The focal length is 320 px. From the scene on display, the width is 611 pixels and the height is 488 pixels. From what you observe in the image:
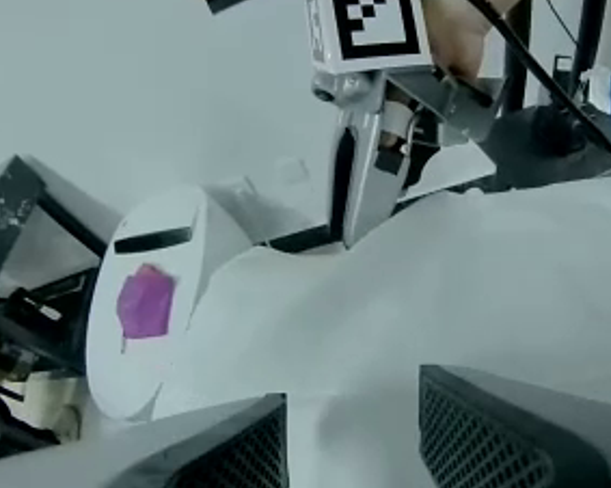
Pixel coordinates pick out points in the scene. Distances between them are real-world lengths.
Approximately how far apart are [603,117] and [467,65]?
55.1cm

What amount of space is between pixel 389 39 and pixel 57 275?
161.1cm

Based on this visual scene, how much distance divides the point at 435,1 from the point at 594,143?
512 mm

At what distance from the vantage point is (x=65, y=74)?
0.705 metres

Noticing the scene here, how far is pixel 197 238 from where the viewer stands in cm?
84.3

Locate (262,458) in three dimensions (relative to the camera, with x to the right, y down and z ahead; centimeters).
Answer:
(-1.3, 5.7, 8.0)

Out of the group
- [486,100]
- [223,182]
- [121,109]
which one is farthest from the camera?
[223,182]

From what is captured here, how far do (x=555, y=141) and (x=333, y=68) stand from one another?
0.534m

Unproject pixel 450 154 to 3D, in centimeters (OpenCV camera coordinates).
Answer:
(48.8, -30.3, 101.1)

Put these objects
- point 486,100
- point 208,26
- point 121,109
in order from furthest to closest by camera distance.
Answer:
point 121,109 > point 208,26 > point 486,100

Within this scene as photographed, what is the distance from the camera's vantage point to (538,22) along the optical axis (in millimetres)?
665

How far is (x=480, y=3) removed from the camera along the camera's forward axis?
17.8cm

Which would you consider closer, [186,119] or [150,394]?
[150,394]

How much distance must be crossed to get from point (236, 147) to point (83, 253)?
79.1 cm

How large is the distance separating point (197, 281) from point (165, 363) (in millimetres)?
204

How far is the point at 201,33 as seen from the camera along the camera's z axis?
0.682 metres

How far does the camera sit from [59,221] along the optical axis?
1023 mm

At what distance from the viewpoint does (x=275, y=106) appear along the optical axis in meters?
0.848

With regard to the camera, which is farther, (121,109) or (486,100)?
(121,109)

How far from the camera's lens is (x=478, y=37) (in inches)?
7.91

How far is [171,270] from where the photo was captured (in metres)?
0.822

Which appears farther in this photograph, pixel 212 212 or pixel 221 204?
pixel 221 204

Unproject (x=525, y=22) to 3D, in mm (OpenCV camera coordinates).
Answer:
(383, -393, 423)
